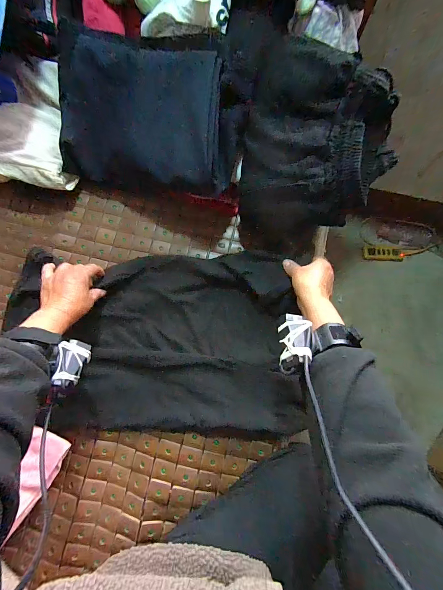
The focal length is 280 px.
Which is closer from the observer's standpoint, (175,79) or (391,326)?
(175,79)

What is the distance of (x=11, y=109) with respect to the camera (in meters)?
0.486

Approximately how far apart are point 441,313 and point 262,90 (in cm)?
127.9

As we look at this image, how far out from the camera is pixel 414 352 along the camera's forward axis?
1.285 m

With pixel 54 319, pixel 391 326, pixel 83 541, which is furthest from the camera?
pixel 391 326

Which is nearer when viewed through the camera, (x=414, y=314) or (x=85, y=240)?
(x=85, y=240)

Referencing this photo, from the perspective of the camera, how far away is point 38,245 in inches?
21.04

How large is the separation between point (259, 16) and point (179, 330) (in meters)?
0.524

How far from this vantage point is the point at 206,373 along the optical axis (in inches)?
19.27

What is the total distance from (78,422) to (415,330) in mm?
1401

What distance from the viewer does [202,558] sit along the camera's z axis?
1.116 feet

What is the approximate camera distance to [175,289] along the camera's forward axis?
0.509 meters

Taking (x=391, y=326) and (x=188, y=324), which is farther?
(x=391, y=326)

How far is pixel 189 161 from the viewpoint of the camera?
0.523 m

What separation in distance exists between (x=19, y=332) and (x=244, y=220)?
0.392 m

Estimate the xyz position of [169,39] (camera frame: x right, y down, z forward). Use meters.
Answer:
(-0.086, -0.421, 0.457)

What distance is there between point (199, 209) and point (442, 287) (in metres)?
1.234

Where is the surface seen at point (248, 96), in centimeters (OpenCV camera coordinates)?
(4.3, -31.8, 44.4)

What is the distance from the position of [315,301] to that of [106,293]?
36.1cm

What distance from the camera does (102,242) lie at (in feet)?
1.805

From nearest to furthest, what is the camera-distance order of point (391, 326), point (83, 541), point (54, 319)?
1. point (54, 319)
2. point (83, 541)
3. point (391, 326)

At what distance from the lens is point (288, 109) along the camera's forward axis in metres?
0.435

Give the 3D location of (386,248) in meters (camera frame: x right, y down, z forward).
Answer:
(0.734, -0.204, 1.232)
